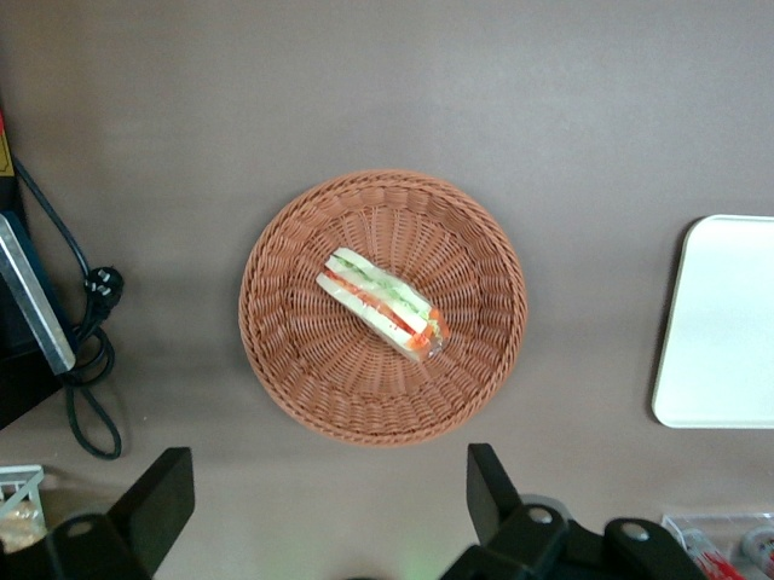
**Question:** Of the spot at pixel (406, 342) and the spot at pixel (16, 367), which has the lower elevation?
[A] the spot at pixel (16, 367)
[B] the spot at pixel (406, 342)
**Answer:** [A] the spot at pixel (16, 367)

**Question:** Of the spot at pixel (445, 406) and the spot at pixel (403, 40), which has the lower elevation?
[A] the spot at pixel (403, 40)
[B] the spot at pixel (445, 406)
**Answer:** [A] the spot at pixel (403, 40)

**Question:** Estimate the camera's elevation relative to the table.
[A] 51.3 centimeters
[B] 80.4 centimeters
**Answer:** [A] 51.3 centimeters

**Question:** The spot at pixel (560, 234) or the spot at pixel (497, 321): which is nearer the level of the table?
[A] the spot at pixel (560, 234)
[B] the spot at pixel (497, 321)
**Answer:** [A] the spot at pixel (560, 234)

